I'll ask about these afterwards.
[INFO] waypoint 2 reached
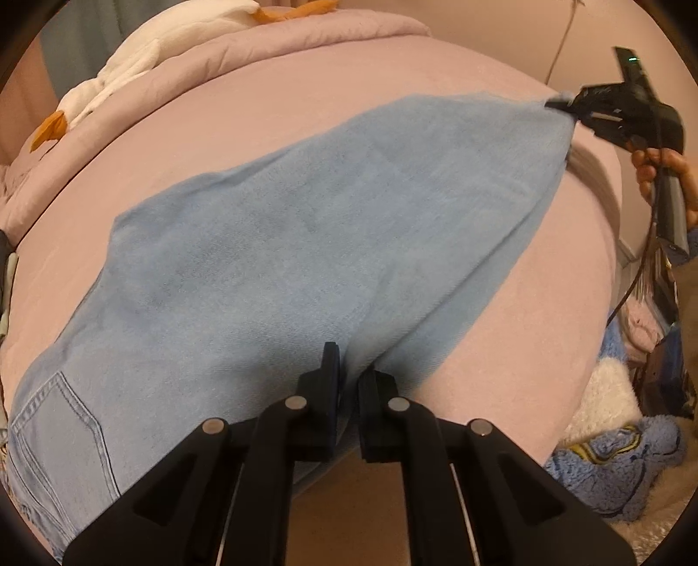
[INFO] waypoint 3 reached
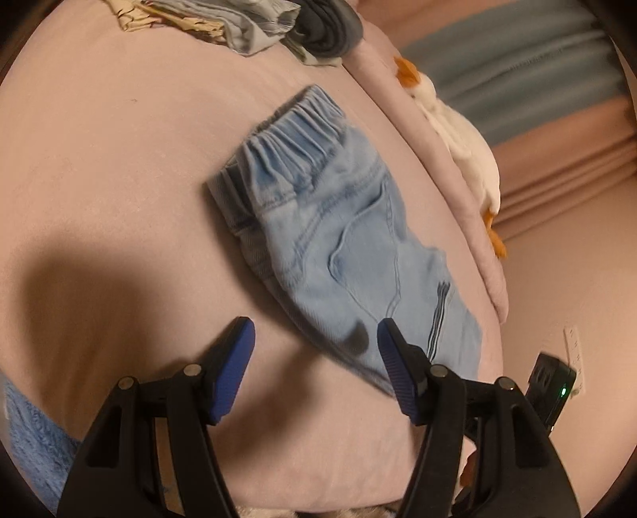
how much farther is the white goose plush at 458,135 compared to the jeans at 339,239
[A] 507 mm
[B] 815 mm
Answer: A
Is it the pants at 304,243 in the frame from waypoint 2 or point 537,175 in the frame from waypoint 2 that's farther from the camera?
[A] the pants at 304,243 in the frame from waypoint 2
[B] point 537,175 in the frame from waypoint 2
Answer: B
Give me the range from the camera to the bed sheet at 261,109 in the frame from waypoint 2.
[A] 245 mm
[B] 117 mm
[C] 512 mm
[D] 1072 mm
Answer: A
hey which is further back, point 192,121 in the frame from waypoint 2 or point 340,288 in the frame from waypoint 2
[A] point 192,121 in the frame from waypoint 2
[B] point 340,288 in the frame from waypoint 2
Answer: A
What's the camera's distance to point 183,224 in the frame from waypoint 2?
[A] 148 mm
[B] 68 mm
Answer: A
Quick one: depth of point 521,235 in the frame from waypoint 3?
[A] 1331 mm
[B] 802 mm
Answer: A
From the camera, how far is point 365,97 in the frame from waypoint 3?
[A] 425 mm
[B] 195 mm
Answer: A
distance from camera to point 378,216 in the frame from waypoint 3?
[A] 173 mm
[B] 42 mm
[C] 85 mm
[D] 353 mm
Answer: A
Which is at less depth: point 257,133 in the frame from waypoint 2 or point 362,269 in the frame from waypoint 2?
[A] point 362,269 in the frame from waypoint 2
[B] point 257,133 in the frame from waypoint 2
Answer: A
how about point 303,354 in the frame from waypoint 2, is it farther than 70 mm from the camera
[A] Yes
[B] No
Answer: A
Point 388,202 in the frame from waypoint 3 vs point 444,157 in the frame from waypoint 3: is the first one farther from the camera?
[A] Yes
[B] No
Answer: B
